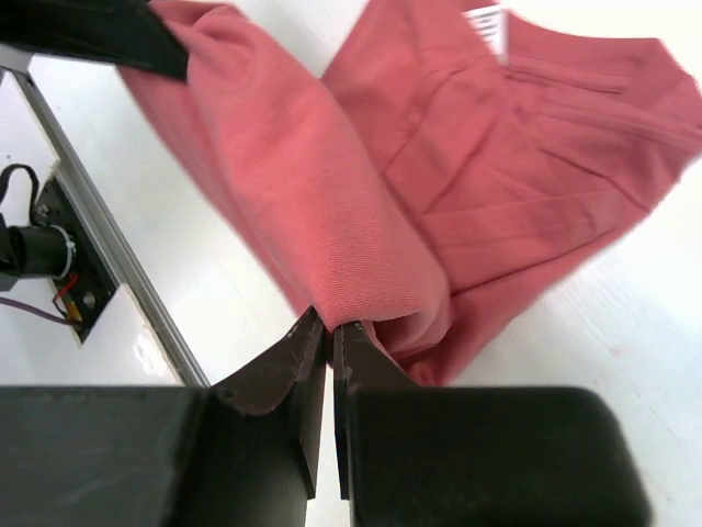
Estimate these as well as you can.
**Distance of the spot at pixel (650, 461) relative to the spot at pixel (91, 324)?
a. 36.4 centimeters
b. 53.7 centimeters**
b

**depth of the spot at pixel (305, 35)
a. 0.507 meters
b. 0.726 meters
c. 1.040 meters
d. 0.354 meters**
d

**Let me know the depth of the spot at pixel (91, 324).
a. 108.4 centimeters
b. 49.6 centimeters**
b

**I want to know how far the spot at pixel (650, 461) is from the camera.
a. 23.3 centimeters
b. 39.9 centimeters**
a

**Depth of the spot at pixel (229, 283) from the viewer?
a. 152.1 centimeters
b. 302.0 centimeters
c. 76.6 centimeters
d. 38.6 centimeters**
d

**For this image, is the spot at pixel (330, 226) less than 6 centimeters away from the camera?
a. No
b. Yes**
a

